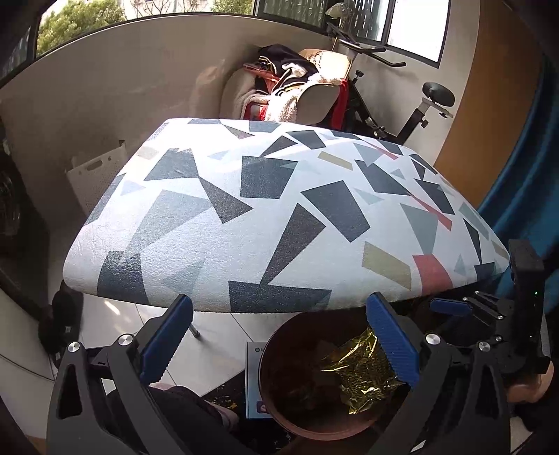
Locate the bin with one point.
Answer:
(279,395)

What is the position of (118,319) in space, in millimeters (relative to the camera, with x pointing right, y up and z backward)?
(-590, -318, -584)

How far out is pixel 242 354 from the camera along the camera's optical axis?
598 mm

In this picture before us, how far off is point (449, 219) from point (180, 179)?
0.58 meters

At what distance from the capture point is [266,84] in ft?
3.26

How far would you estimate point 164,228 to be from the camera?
0.899 feet

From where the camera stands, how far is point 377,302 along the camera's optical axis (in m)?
0.10

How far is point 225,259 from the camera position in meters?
0.26

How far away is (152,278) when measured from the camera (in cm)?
22.1

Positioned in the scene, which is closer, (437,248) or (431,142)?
(437,248)

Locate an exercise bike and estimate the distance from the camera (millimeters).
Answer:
(412, 116), 910 millimeters

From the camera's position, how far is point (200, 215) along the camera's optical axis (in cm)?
30.0

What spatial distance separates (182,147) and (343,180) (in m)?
0.37

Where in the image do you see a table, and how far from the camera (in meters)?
[279,217], 0.317 meters

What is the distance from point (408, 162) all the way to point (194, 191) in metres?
0.63

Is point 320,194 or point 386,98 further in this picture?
point 386,98

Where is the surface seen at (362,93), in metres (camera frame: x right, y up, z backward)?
(0.653, 1.077, -1.317)

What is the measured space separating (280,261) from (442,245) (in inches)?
12.48

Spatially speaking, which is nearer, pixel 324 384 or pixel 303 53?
pixel 324 384

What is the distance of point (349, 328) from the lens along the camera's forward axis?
1.367ft
